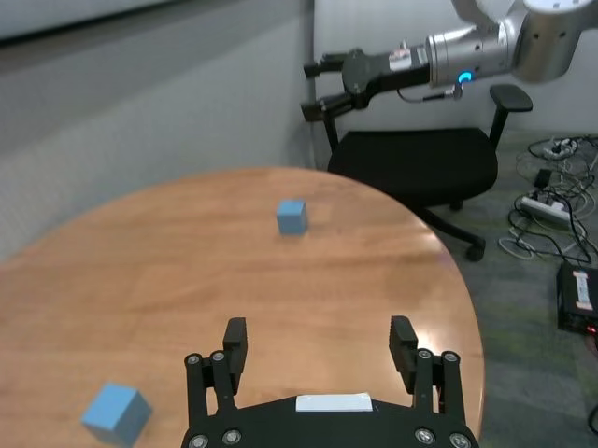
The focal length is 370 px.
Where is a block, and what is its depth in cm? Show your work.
Position in the image: (117, 415)
Endpoints: (94, 399), (140, 430)
Size in the image = √((140 - 94)² + (430 - 399)²) = 55 px
True size ≈ 4.0 cm
Depth = focal length × true size / size in the image = 370 × 4.0 / 55 = 26.9 cm
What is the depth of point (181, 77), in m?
0.784
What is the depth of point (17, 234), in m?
0.518
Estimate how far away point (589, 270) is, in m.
1.180
